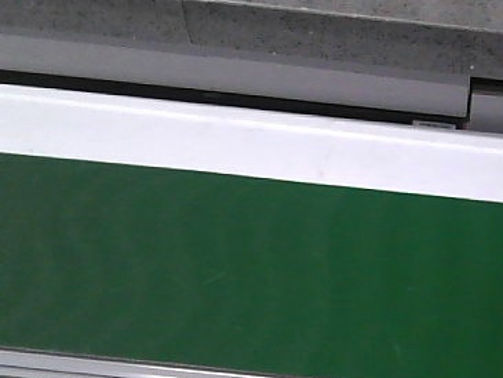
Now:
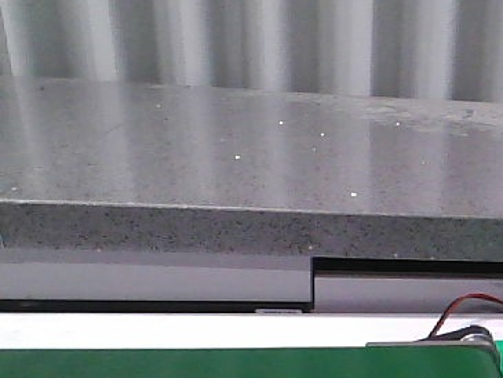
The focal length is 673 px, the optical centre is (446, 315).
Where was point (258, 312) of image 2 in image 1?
[414, 124]
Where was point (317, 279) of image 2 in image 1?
[474, 95]
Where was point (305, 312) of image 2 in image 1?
[458, 128]
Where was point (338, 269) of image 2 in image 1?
[495, 86]
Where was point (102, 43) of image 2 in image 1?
out of view
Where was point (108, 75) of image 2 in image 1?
out of view
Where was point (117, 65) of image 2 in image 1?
out of view
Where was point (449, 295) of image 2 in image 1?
out of view
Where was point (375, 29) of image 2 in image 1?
out of view
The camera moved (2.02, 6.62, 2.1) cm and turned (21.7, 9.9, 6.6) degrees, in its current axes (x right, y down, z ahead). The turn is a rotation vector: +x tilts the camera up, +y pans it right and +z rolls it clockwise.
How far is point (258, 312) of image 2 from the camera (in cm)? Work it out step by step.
Match in image 1: (414, 124)
Lens distortion: small
With the camera's turn undone = (414, 124) rotated by (-21.7, -9.9, -6.6) degrees = (290, 394)
Shift in y = 394 - 312 = 82 px
Pixels from centre = 394 - 315 = 79 px
Depth = (focal length * move down - pixels from centre * move ahead) / shift = (673 * 6.62 - 79 * 2.1) / 82 = (4455.26 - 165.9) / 82 = 4289.36 / 82 = 52.3 cm
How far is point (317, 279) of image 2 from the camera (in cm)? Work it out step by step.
Match in image 1: (474, 95)
Lens distortion: small
With the camera's turn undone = (474, 95) rotated by (-21.7, -9.9, -6.6) degrees = (347, 362)
Shift in y = 362 - 279 = 83 px
Pixels from centre = 362 - 315 = 47 px
Depth = (focal length * move down - pixels from centre * move ahead) / shift = (673 * 6.62 - 47 * 2.1) / 83 = (4455.26 - 98.7) / 83 = 4356.56 / 83 = 52.5 cm
